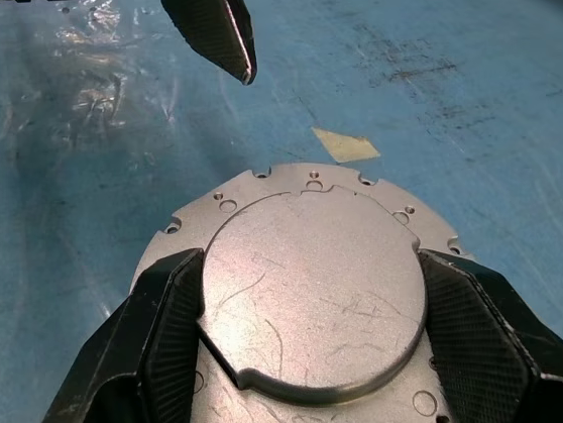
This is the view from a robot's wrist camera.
Question: i need the depth for point (x=39, y=153)
Tell me briefly.
Answer: That's 0.176 m.

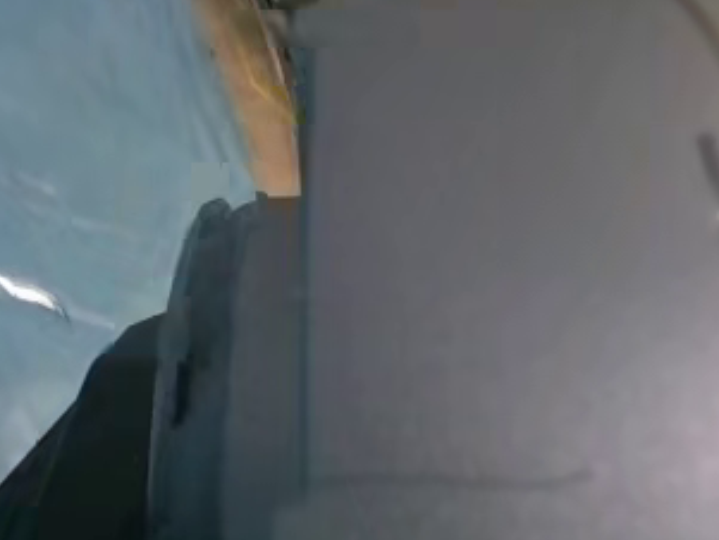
Question: i need the depth for point (x=318, y=99)
Tell me briefly.
Answer: That's 0.066 m.

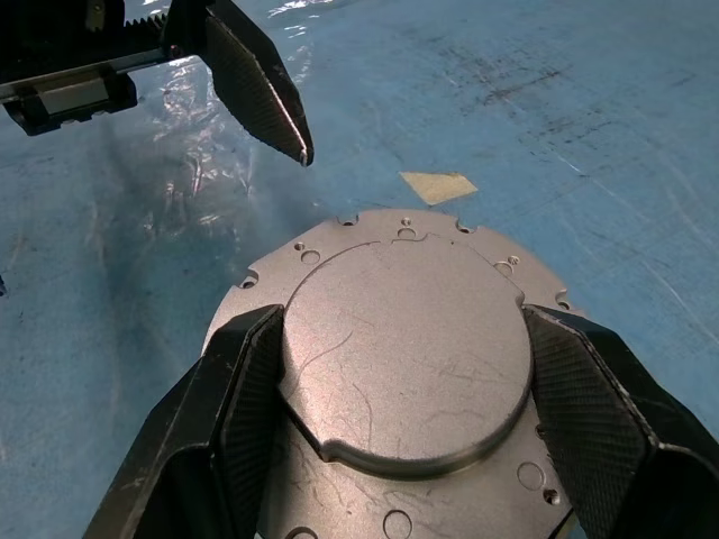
Question: i need the depth for point (x=91, y=417)
Tell me briefly.
Answer: That's 0.146 m.

